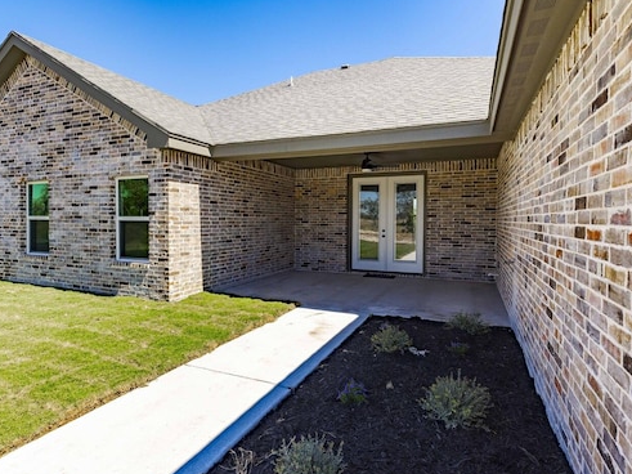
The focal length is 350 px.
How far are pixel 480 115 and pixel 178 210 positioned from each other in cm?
555

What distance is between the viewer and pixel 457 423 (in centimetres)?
267

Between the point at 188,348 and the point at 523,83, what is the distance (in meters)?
4.81

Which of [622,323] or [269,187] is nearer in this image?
[622,323]

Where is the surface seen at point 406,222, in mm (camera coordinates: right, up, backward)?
(2460, 420, -9513)

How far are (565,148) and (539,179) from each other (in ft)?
3.38

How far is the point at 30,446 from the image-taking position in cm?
249

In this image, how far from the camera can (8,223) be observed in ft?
26.5

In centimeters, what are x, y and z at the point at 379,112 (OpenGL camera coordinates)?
(123, 246, -678)

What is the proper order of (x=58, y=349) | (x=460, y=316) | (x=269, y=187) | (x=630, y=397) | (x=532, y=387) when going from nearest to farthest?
(x=630, y=397), (x=532, y=387), (x=58, y=349), (x=460, y=316), (x=269, y=187)

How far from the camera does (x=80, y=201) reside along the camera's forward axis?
717 cm

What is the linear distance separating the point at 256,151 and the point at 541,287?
5381 mm

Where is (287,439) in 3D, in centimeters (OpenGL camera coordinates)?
(-21, -148, -257)

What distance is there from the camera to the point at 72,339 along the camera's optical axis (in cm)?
440

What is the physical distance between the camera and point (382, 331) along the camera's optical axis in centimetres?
437

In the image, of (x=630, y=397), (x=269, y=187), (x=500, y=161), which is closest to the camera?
(x=630, y=397)

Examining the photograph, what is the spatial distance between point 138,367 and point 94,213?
4729 mm

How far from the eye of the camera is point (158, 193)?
6.40 metres

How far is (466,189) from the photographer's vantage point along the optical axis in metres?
8.85

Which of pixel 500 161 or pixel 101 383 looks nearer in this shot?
pixel 101 383

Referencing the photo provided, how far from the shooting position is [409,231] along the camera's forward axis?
9.49m

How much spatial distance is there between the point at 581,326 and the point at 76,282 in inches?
335

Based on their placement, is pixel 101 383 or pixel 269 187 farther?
pixel 269 187
